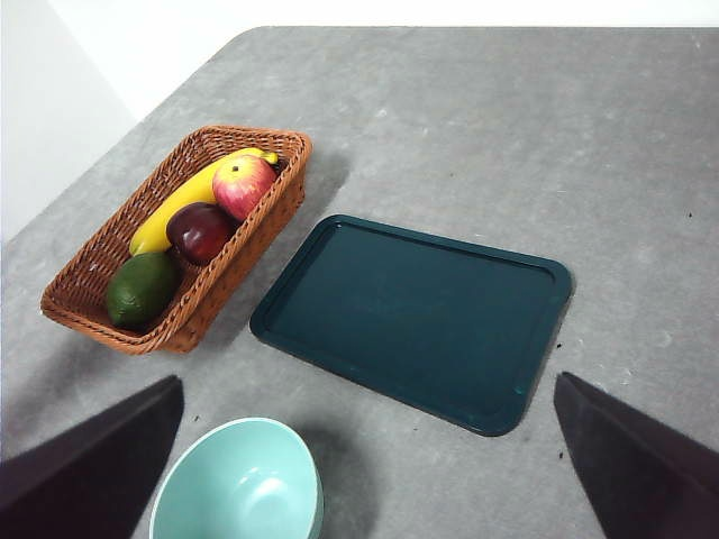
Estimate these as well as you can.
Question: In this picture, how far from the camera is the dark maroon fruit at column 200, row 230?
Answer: Somewhere near 51.6 cm.

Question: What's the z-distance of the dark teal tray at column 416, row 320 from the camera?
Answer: It's 44.4 cm away.

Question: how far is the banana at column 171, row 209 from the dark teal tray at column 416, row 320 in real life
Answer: Estimated: 31.2 cm.

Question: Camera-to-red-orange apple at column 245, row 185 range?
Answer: Roughly 53.0 cm from the viewpoint.

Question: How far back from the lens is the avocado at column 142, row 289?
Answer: Depth: 49.7 cm.

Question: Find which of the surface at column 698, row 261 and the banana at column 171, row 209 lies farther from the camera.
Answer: The banana at column 171, row 209 lies farther out.

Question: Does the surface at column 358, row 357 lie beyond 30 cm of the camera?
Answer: Yes.

